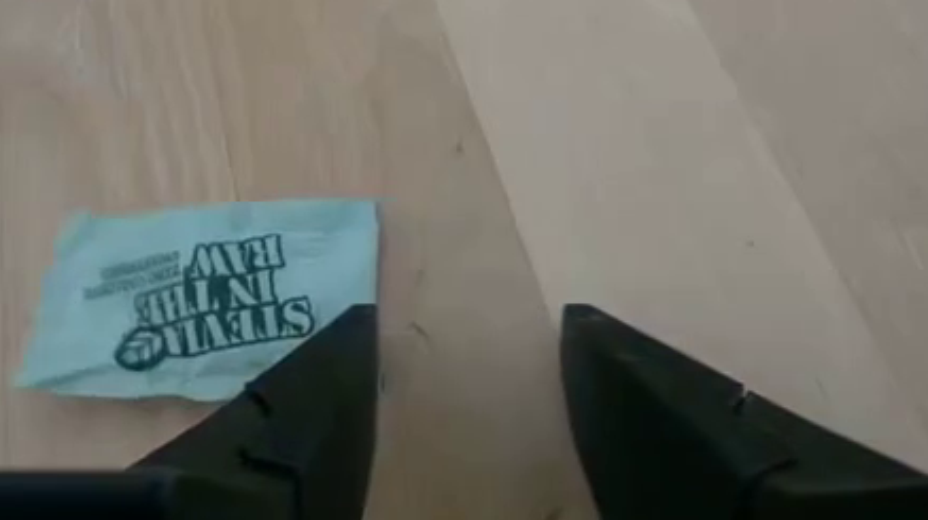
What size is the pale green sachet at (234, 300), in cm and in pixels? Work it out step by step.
Real span ~ 5.9 cm
Opposite edges: (41, 300), (374, 300)
Span in pixels = 374 - 41 = 333 px
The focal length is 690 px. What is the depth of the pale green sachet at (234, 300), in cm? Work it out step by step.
Distance from the camera = focal length * real span / span in pixels = 690 * 5.9 / 333 = 12.2 cm
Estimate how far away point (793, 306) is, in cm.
10.6
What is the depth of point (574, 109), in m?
0.123
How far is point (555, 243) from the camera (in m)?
0.114
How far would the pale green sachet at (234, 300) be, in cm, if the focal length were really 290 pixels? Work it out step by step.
Distance from the camera = focal length * real span / span in pixels = 290 * 5.9 / 333 = 5.1 cm
